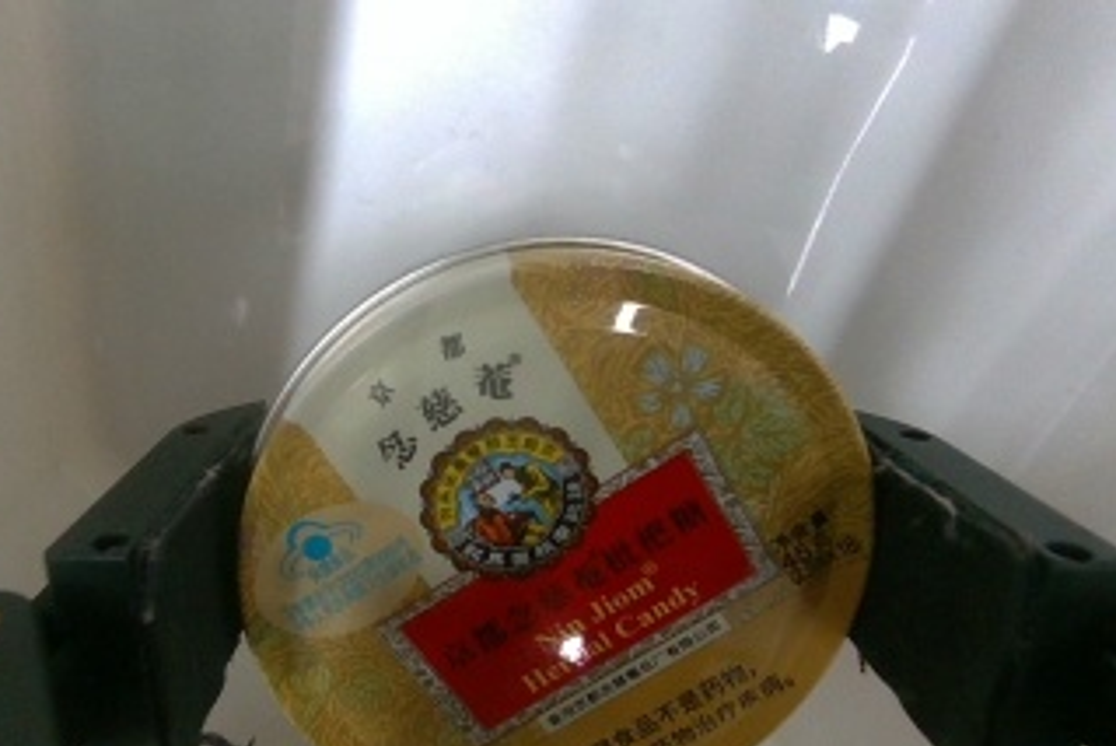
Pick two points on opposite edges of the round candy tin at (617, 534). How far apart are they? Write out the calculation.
True size ≈ 6.5 cm
Edge pixels: (243, 534), (869, 534)
Size in the image = 869 - 243 = 626 px
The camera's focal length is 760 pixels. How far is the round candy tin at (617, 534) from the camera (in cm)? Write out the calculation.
Depth = focal length × true size / size in the image = 760 × 6.5 / 626 = 7.9 cm
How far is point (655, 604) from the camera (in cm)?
7.9
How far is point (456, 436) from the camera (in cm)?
7.3
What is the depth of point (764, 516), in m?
0.077
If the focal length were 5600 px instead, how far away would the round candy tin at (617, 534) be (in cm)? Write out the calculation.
Depth = focal length × true size / size in the image = 5600 × 6.5 / 626 = 58.1 cm
